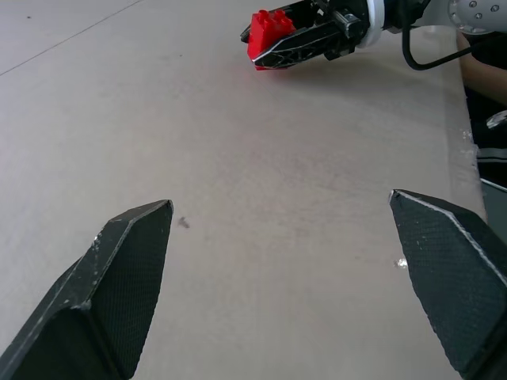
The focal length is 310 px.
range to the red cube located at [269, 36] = 26.0 centimeters.
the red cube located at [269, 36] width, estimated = 3.9 centimeters.
